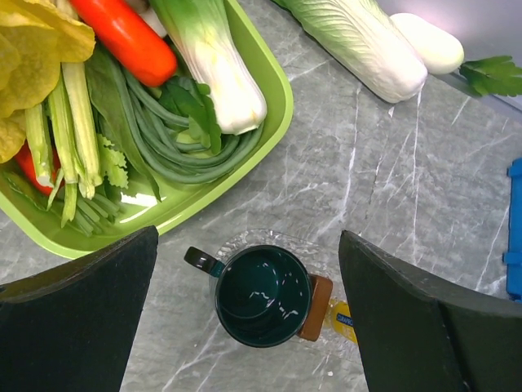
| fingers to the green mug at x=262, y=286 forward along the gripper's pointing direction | 7.0 centimeters |
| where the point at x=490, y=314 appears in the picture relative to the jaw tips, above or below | below |
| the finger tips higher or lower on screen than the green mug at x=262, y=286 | higher |
